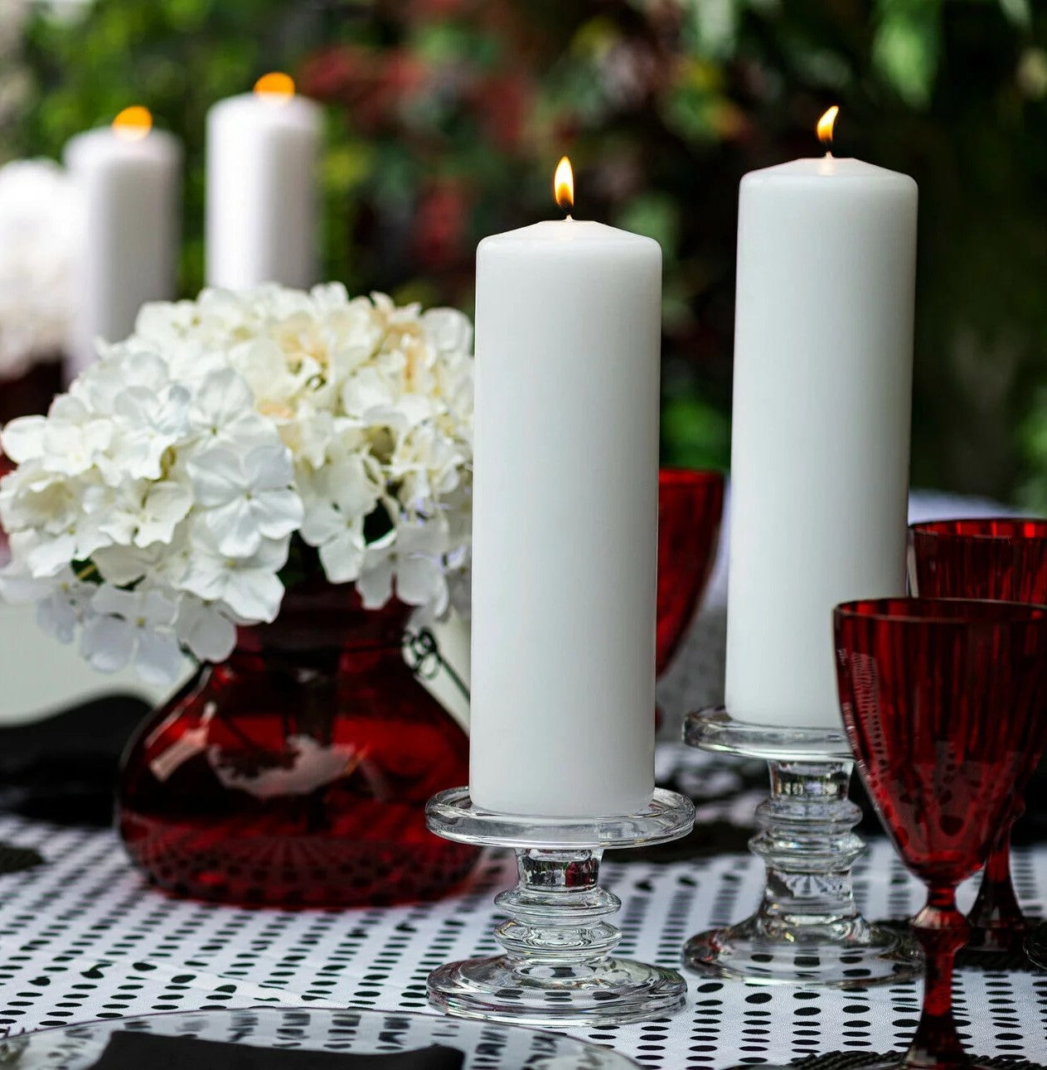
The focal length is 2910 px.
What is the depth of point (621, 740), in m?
1.11
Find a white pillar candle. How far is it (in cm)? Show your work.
Position in the image: (564, 519)
Endpoints: (560, 815), (569, 202)
Apparent size = √((569 − 560)² + (815 − 202)²) = 613 px
True size ≈ 23.1 cm
Depth = focal length × true size ÷ apparent size = 2910 × 23.1 ÷ 613 = 109.7 cm
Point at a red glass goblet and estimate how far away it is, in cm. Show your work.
Position in the image: (685, 550)
Endpoints: (660, 674), (696, 471)
Apparent size = √((696 − 660)² + (674 − 471)²) = 206 px
True size ≈ 9.3 cm
Depth = focal length × true size ÷ apparent size = 2910 × 9.3 ÷ 206 = 131.4 cm
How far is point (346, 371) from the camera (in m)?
1.27
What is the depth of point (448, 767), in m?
1.30
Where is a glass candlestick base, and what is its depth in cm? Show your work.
Position in the image: (800, 868)
Endpoints: (770, 727), (823, 984)
Apparent size = √((823 − 770)² + (984 − 727)²) = 262 px
True size ≈ 10.8 cm
Depth = focal length × true size ÷ apparent size = 2910 × 10.8 ÷ 262 = 120.0 cm
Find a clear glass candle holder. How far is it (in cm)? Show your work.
Position in the image: (558, 920)
Endpoints: (554, 1025), (560, 820)
Apparent size = √((560 − 554)² + (1025 − 820)²) = 205 px
True size ≈ 8.0 cm
Depth = focal length × true size ÷ apparent size = 2910 × 8.0 ÷ 205 = 113.6 cm
